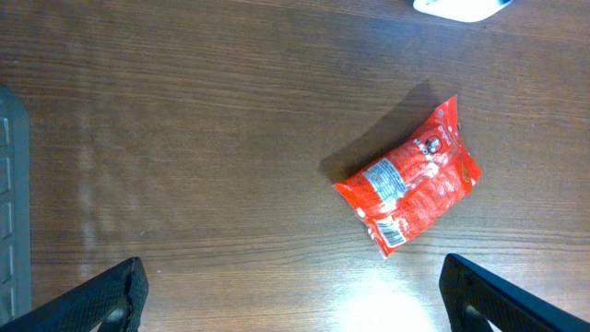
forward distance from the jaw tips along the tool axis to the crinkly orange-and-cream plastic snack bag near column 410, row 184: 0.201 metres
the crinkly orange-and-cream plastic snack bag near column 410, row 184 left-right relation to gripper: right
